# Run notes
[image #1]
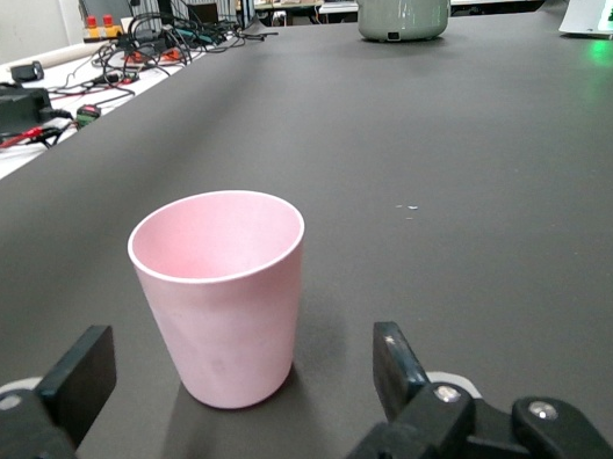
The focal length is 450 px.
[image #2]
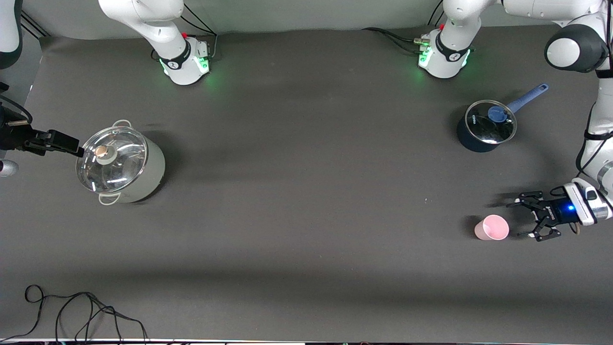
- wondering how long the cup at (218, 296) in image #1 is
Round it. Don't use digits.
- ten centimetres
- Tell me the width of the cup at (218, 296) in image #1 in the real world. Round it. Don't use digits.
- seven centimetres
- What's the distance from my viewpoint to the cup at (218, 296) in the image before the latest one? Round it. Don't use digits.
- seventeen centimetres
